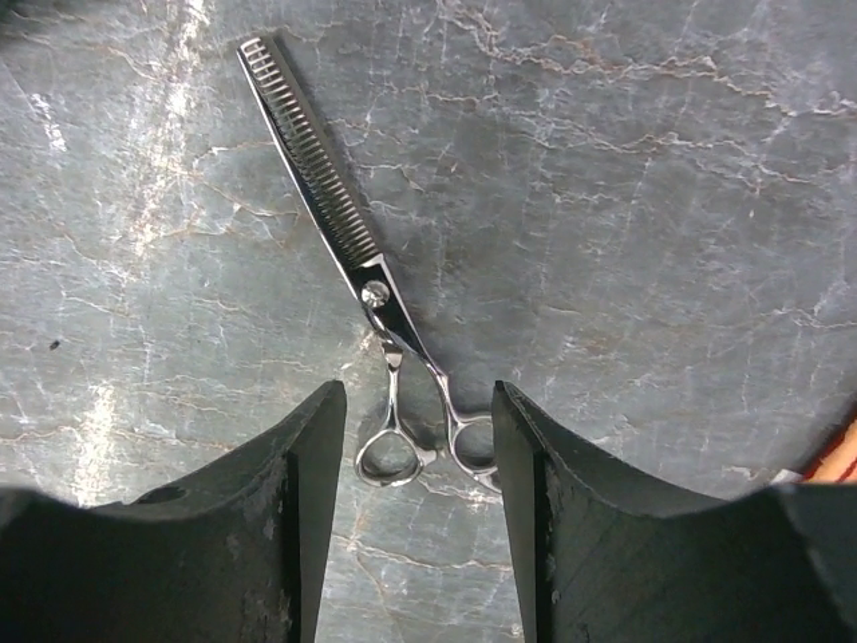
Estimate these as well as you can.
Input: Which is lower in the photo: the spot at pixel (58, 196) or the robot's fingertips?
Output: In the photo, the robot's fingertips appear lower than the spot at pixel (58, 196).
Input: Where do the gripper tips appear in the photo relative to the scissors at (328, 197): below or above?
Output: The gripper tips appear below the scissors at (328, 197) in the photo.
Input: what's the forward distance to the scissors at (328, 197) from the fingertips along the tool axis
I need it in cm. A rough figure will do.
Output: Around 4 cm to go.
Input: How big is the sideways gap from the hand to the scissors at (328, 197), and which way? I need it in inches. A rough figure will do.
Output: About 1 in left.
